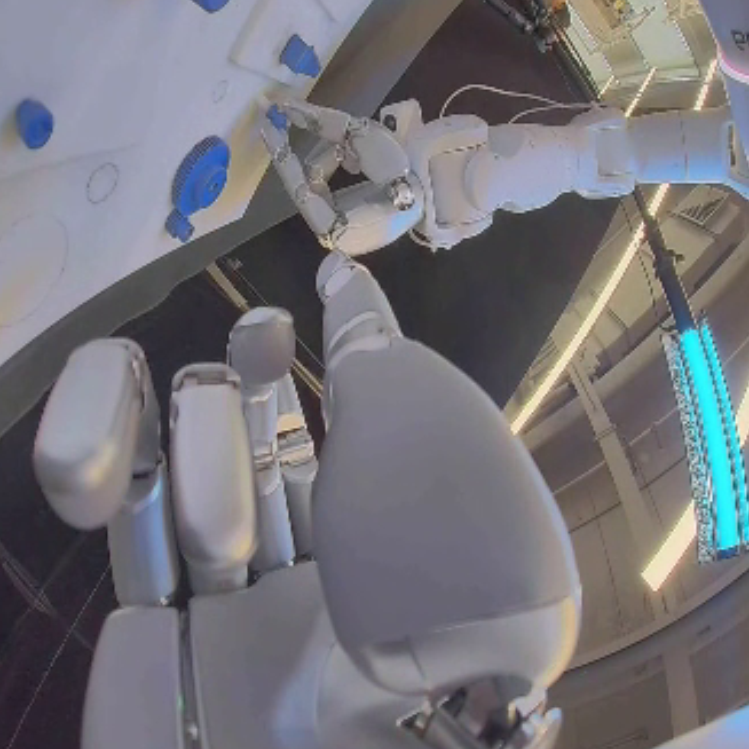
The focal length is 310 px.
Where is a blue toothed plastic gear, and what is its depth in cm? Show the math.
Location: (200, 179)
Opposite edges: (167, 227), (223, 143)
Apparent size = √((223 - 167)² + (227 - 143)²) = 101 px
Physical size ≈ 7.6 cm
Depth = focal length × physical size / apparent size = 310 × 7.6 / 101 = 23.3 cm
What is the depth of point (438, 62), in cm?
59.4
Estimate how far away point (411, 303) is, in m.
1.009
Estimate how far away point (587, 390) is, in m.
2.206
